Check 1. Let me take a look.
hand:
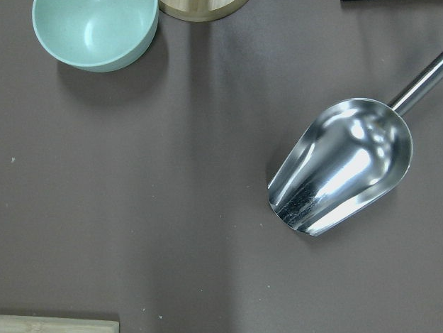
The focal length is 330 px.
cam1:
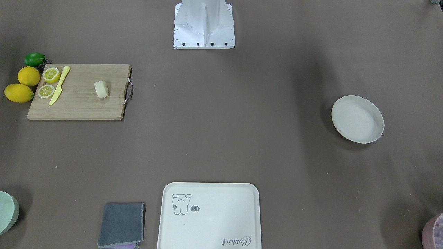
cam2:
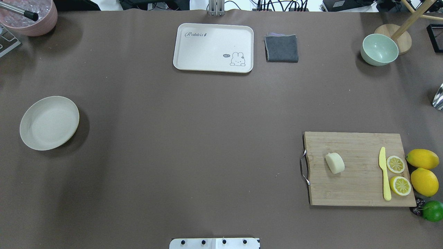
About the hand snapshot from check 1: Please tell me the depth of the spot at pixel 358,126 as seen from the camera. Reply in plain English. Somewhere near 12.8 inches.
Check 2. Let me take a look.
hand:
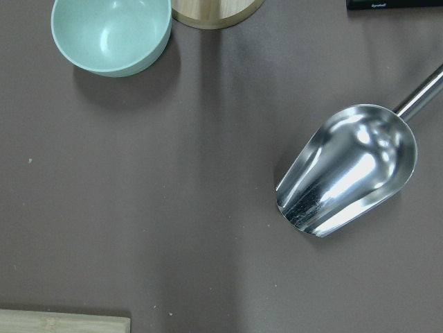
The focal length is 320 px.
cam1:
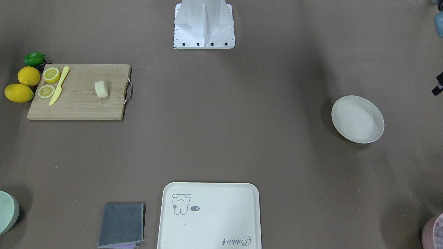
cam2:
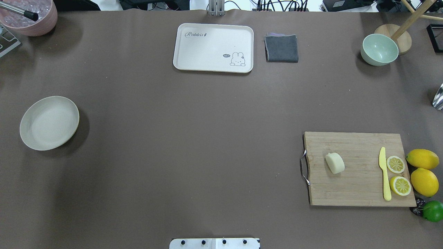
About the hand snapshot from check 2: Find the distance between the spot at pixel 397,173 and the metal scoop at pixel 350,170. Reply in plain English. I get 1.7 inches.
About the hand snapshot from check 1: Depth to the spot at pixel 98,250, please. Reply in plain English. Somewhere near 14.2 inches.
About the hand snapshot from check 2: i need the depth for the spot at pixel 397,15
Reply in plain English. 14.8 inches from the camera.
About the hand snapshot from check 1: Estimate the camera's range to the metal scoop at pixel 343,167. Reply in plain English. Roughly 12.9 inches from the viewpoint.
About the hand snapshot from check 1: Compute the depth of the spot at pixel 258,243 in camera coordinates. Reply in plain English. I'd estimate 13.7 inches.
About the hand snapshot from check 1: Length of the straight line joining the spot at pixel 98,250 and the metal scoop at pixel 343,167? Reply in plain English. I'd say 10.8 inches.
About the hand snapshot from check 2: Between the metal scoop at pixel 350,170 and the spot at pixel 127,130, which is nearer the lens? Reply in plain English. That would be the metal scoop at pixel 350,170.
